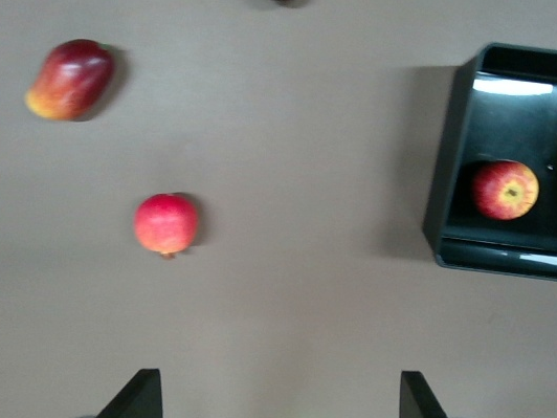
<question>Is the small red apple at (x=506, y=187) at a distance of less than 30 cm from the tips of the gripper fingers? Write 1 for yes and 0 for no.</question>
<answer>0</answer>
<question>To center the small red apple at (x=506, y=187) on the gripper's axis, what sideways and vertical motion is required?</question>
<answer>right 24.6 cm; up 9.5 cm</answer>
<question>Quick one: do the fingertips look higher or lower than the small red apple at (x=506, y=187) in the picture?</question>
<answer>lower</answer>
